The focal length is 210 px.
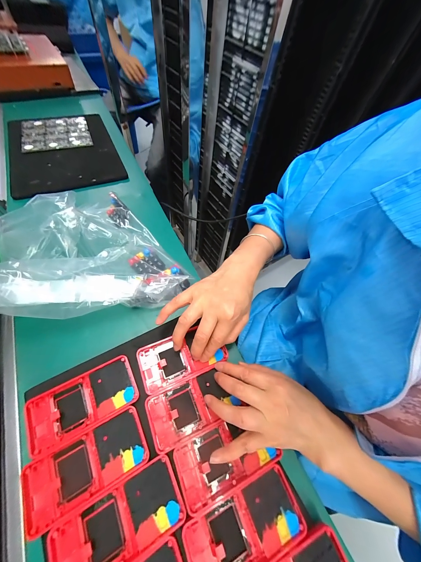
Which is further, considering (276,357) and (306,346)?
(276,357)

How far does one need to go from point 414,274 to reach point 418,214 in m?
0.052

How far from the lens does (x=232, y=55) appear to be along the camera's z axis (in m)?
0.409

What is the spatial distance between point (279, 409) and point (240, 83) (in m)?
0.588

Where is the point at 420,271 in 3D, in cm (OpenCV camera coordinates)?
(18.2, -0.9, 18.3)

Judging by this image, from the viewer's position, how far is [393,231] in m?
0.192

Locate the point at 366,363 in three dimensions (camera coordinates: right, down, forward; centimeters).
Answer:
(16.2, 8.5, 22.4)

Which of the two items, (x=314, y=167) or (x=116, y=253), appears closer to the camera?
(x=314, y=167)

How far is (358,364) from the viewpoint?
22.9 cm

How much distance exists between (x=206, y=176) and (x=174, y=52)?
0.330m

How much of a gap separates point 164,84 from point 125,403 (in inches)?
34.73

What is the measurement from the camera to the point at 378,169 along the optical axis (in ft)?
0.651

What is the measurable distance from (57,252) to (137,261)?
12.4 centimetres

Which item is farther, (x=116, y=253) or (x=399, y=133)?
(x=116, y=253)

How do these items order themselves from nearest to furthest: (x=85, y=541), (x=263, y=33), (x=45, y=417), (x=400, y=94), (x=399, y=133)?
(x=399, y=133), (x=85, y=541), (x=45, y=417), (x=263, y=33), (x=400, y=94)

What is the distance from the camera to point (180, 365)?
0.306 meters

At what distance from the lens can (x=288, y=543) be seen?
0.759 ft

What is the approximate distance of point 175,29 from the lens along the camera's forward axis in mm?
495

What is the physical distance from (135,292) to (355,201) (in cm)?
30.2

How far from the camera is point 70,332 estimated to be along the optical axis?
31.5cm

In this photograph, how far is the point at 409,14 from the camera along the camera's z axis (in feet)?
1.357

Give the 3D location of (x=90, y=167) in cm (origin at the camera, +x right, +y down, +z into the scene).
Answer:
(-30.2, -28.8, 49.9)

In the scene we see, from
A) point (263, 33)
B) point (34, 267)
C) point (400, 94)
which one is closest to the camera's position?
point (34, 267)
